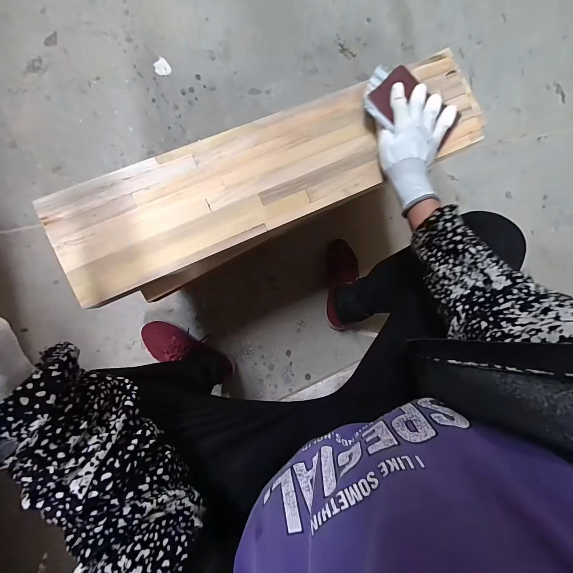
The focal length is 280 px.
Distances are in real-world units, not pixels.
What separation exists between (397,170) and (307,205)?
0.413 ft

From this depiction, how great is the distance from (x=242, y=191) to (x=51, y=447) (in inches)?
12.83

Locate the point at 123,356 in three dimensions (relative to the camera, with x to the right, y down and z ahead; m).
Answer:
(-0.384, 0.164, 0.663)

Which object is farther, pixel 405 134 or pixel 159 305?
pixel 159 305

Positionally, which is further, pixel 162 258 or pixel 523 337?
pixel 162 258

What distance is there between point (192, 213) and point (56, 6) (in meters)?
0.785

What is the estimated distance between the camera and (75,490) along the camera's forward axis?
0.679 feet

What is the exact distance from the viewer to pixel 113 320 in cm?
66.5

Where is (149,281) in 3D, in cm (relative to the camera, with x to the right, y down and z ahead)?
(-17.9, -0.7, 36.7)

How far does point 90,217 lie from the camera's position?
357mm

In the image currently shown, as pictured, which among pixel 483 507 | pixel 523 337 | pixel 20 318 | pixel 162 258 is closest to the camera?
pixel 483 507

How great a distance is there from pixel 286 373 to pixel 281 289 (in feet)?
0.708

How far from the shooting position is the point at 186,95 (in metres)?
0.711

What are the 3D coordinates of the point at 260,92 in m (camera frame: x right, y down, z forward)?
(-0.070, -0.515, 0.746)

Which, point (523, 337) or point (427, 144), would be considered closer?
point (523, 337)

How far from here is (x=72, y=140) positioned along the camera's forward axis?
667mm

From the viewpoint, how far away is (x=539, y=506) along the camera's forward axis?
13.6 centimetres

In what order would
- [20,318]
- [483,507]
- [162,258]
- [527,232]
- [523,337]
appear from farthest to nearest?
[527,232] → [20,318] → [162,258] → [523,337] → [483,507]

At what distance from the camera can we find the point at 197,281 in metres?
0.682

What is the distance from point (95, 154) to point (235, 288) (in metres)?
0.467

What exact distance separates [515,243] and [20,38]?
43.62 inches

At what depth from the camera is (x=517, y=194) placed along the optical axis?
2.721ft

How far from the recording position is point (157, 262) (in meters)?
0.368
